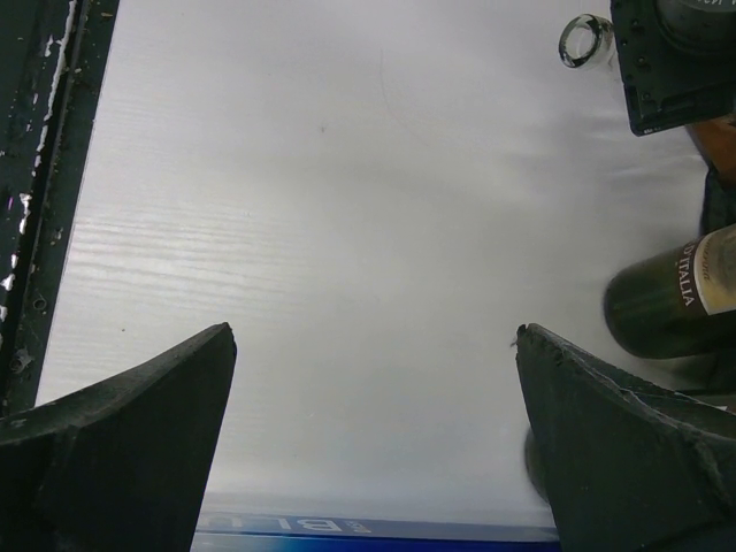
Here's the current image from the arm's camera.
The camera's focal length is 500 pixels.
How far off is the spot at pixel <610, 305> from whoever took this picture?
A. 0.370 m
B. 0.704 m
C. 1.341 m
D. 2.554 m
A
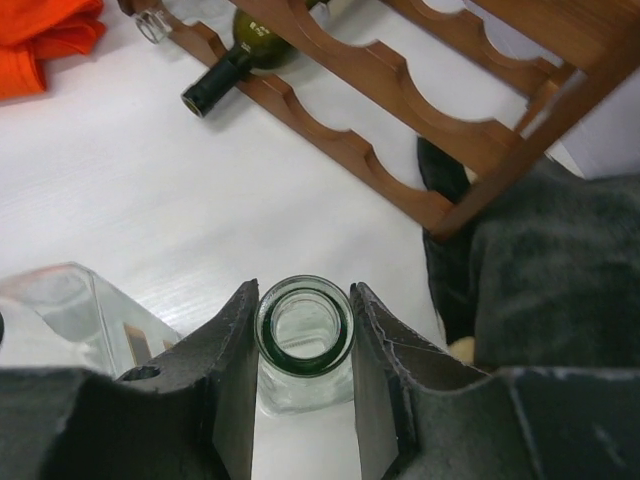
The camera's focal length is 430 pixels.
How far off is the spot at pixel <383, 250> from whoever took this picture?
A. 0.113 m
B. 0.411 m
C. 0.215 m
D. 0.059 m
B
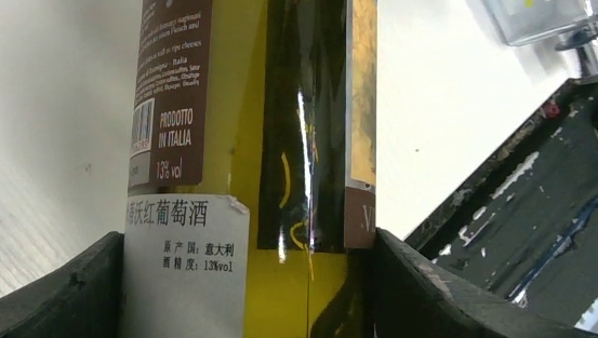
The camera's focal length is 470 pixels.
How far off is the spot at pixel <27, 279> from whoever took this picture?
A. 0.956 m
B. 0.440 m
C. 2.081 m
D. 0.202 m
D
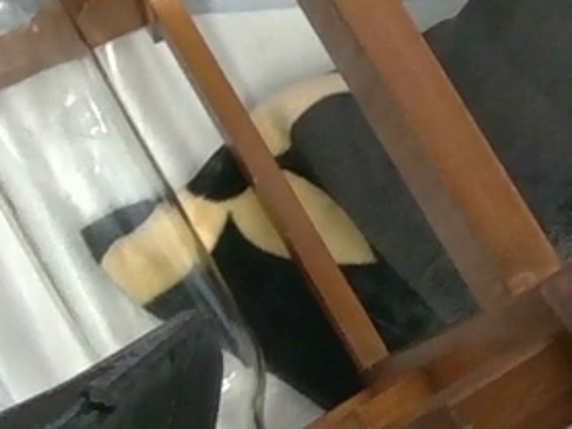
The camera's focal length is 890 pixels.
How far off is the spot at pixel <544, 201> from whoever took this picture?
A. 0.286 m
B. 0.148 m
A
